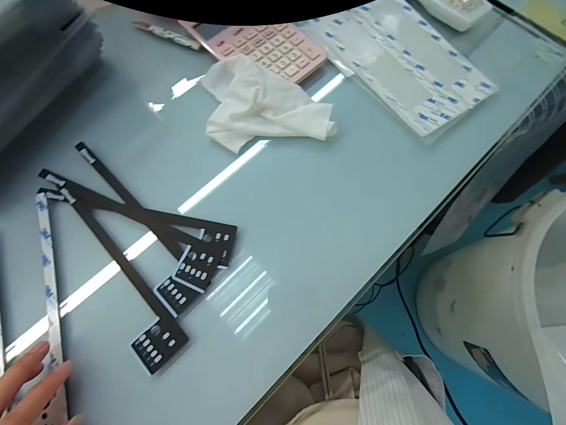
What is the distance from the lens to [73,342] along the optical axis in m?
0.250

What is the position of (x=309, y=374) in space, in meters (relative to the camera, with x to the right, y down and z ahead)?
(0.033, 0.205, 0.344)

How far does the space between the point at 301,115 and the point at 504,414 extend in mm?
712

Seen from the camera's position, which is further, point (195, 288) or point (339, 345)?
point (339, 345)

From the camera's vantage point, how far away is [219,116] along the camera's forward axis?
31.6 centimetres

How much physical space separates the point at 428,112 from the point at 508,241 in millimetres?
466

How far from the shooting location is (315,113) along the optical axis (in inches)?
12.20

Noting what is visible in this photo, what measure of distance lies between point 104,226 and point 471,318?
30.73 inches

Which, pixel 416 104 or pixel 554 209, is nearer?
pixel 416 104

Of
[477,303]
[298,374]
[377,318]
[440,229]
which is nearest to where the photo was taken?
[298,374]

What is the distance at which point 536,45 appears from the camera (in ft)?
1.186

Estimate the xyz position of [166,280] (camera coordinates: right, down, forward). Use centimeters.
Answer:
(-11.4, 6.7, 26.6)

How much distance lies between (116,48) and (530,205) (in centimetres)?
77.5

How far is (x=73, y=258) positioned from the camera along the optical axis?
286mm

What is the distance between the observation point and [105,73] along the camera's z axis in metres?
0.357

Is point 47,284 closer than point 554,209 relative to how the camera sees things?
Yes

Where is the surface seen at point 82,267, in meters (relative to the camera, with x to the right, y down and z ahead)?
(-0.219, 0.060, 0.296)

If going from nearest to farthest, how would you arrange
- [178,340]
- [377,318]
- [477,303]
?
1. [178,340]
2. [477,303]
3. [377,318]

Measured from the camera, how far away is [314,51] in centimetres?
34.3

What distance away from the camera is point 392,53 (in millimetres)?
355

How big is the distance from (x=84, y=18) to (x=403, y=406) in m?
0.529

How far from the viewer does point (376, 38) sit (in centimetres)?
36.2

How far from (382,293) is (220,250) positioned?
624 mm
